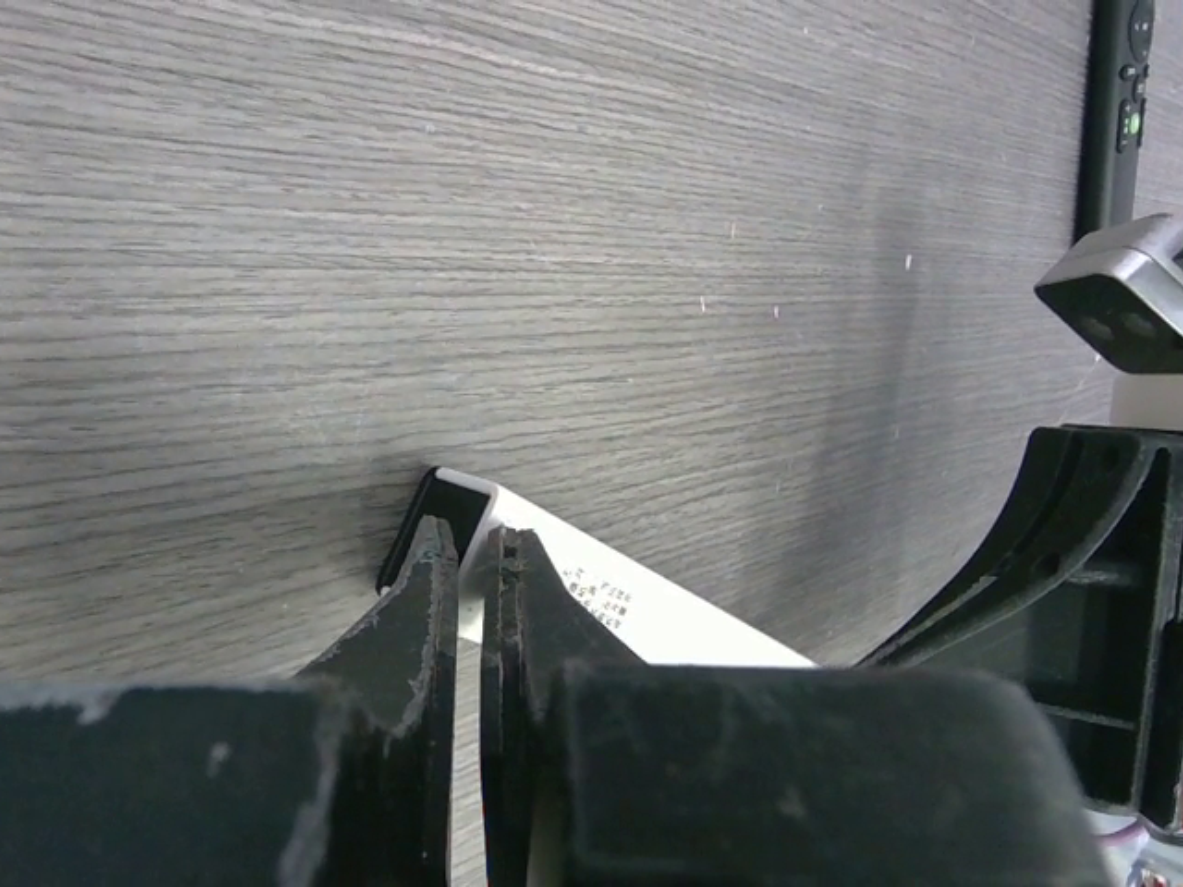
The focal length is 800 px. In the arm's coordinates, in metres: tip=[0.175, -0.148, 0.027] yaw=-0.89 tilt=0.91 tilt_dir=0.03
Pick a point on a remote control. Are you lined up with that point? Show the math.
Remote control: pixel (1130, 54)
Where the gripper would land if lowered straight down: (413, 514)
Gap right in the picture ≈ 0.364 m
Gap up in the picture ≈ 0.151 m
Picture right, in the arm's axes = (cos(yaw), sin(yaw)) = (cos(-0.89), sin(-0.89)) = (0.629, -0.777)
Picture up, in the arm's axes = (-sin(yaw), cos(yaw)) = (0.777, 0.629)
Move = gap right × picture right + gap up × picture up = 0.364 × (0.629, -0.777) + 0.151 × (0.777, 0.629) = (0.346, -0.188) m
Target = tip + move = (0.175, -0.148) + (0.346, -0.188) = (0.521, -0.336) m
Length of the move = √(0.346² + (-0.188)²) = 0.394 m
Lined up (within 0.02 m)? 0.394 ≥ 0.02, so no
